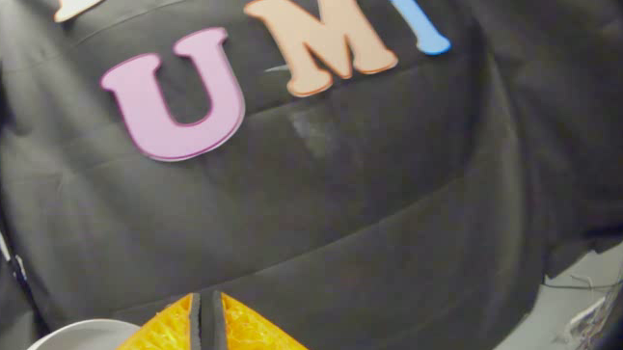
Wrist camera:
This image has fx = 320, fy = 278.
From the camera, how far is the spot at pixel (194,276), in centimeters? 55.6 centimeters.
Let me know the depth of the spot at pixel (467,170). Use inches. 30.6 inches.
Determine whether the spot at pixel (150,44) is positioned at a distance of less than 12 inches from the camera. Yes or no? No.
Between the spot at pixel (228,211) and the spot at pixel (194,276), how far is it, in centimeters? 16.4 centimeters.
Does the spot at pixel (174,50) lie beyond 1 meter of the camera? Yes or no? No.
